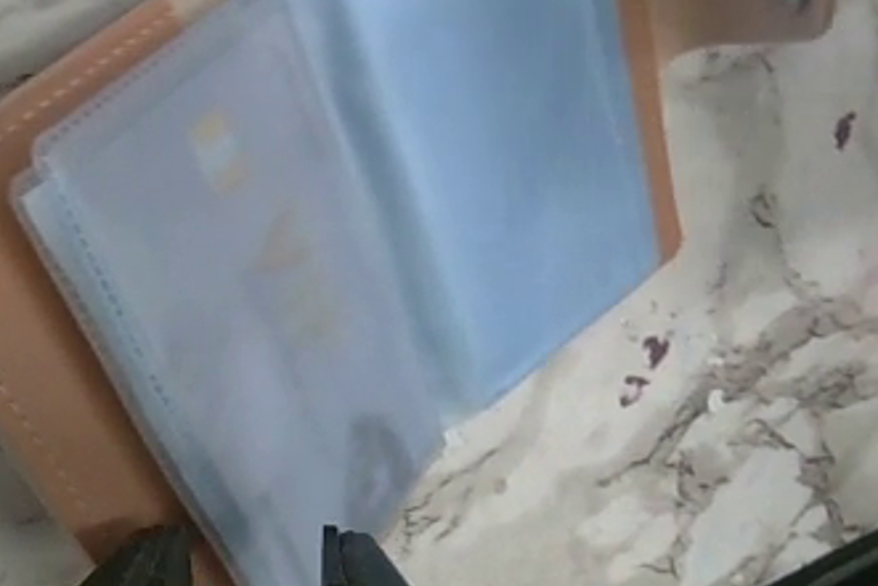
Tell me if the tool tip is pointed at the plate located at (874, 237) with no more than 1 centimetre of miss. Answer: No plate in this image
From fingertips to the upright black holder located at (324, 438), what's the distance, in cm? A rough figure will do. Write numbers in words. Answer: Upright black holder not visible
